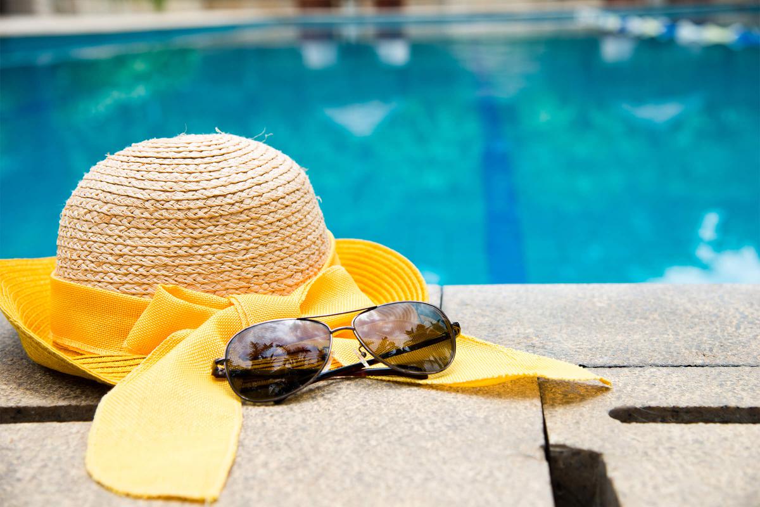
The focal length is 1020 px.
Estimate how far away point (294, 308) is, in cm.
61.1
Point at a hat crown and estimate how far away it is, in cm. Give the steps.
Location: (192, 220)
Edges: (60, 223), (322, 218)
Size in pixels = √((322 − 60)² + (223 − 218)²) = 262 px
Real size ≈ 16.0 cm
Depth = focal length × real size ÷ size in pixels = 1020 × 16.0 ÷ 262 = 62.3 cm
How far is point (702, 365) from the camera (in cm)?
61.4
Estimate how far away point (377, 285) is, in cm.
71.3
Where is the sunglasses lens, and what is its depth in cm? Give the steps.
Location: (277, 358)
Edges: (228, 378), (329, 336)
Size in pixels = √((329 − 228)² + (378 − 336)²) = 109 px
Real size ≈ 6.1 cm
Depth = focal length × real size ÷ size in pixels = 1020 × 6.1 ÷ 109 = 57.1 cm
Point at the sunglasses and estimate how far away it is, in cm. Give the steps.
Location: (310, 349)
Edges: (212, 369), (458, 331)
Size in pixels = √((458 − 212)² + (369 − 331)²) = 249 px
Real size ≈ 14.2 cm
Depth = focal length × real size ÷ size in pixels = 1020 × 14.2 ÷ 249 = 58.2 cm
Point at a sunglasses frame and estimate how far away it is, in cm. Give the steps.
Location: (350, 367)
Edges: (211, 372), (460, 333)
Size in pixels = √((460 − 211)² + (372 − 333)²) = 252 px
Real size ≈ 14.4 cm
Depth = focal length × real size ÷ size in pixels = 1020 × 14.4 ÷ 252 = 58.3 cm
